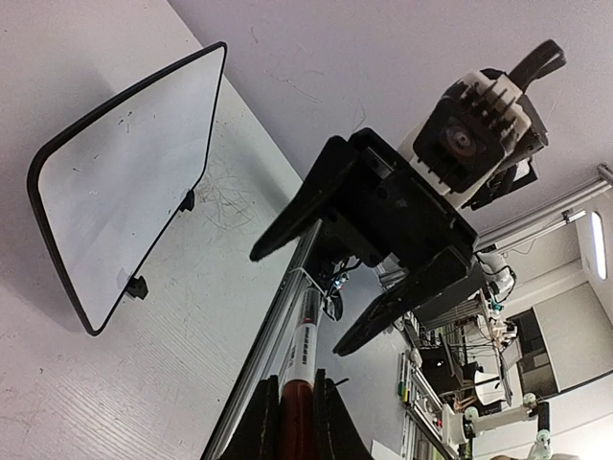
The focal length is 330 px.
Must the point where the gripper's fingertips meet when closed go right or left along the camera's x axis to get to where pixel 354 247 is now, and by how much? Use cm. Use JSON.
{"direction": "right", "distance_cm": 3.7}

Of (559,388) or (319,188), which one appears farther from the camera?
(559,388)

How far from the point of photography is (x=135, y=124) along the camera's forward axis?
225 mm

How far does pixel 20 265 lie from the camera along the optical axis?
0.789 ft

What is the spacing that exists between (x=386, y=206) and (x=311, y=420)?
0.475ft

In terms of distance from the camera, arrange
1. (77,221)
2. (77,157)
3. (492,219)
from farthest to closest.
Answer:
(492,219) > (77,221) > (77,157)

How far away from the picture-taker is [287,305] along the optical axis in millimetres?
548

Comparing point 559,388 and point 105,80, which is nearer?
point 105,80

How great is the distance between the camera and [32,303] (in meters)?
0.24

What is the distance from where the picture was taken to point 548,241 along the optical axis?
3658 mm

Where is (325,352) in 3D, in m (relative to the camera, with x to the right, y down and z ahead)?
(0.050, 0.241, 0.581)

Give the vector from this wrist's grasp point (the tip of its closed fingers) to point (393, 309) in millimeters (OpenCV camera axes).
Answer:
(47, -9, 62)

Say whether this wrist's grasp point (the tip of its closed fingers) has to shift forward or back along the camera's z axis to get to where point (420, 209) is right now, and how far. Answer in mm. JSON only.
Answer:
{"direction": "forward", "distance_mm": 84}

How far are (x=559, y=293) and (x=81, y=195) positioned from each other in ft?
19.25

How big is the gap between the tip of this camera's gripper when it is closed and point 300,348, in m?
0.03

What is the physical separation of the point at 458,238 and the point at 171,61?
625 mm

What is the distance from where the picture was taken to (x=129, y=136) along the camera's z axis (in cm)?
22.5

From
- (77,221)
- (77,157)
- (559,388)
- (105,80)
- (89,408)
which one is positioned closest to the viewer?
(77,157)

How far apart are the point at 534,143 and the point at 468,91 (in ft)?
0.36

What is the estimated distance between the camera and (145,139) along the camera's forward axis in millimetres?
252

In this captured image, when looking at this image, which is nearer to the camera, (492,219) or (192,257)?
(192,257)

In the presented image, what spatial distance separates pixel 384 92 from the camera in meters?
0.69

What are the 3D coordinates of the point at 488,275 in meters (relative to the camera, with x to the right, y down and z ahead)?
(1.277, 0.346, 1.928)

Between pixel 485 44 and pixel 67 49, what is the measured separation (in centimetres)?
80.3

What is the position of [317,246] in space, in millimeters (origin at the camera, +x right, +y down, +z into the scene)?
(41, 49, 698)

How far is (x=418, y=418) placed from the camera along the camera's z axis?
0.75 metres

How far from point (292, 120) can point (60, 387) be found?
0.71 m
